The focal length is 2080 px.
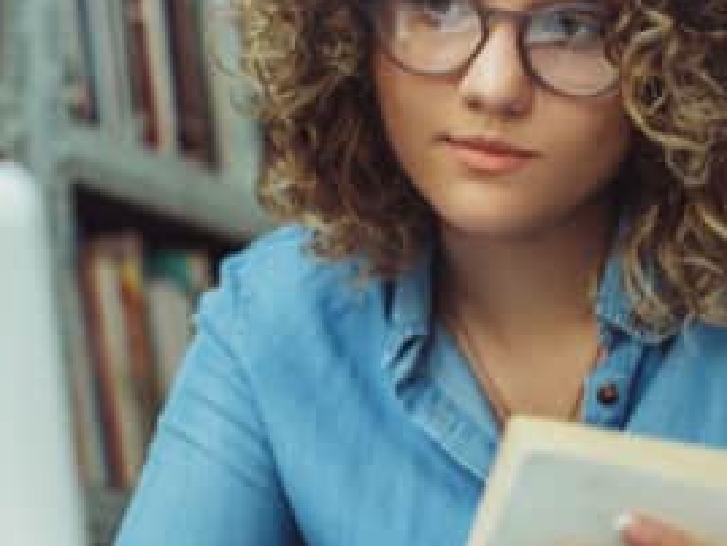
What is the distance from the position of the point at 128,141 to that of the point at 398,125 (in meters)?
1.06

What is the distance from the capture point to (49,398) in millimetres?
604

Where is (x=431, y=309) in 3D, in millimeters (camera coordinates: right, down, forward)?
(44, 24, 1361)

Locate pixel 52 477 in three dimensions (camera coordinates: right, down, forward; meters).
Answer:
(-0.09, 0.06, 0.61)

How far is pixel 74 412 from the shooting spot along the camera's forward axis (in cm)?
210

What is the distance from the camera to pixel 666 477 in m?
0.74

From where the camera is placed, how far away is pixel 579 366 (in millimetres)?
1350

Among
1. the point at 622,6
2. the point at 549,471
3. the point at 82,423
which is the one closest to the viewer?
the point at 549,471

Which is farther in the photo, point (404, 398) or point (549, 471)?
point (404, 398)

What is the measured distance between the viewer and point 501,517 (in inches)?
29.2

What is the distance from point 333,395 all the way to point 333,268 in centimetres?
9

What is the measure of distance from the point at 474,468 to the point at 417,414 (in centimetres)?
5

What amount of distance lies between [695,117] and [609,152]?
6 cm

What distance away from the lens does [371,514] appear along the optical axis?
1.32 metres

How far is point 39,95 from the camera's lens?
2.12 meters

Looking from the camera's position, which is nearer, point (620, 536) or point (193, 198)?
point (620, 536)

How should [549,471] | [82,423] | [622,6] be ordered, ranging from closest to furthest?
[549,471], [622,6], [82,423]

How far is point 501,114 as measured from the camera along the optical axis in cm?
119

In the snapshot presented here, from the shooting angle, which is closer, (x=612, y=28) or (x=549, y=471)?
(x=549, y=471)

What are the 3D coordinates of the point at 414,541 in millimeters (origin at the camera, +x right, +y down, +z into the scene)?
(32, 170, 1317)

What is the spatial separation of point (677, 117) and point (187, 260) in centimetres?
124

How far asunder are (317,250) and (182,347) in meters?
1.02

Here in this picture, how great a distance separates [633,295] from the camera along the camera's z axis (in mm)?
1291
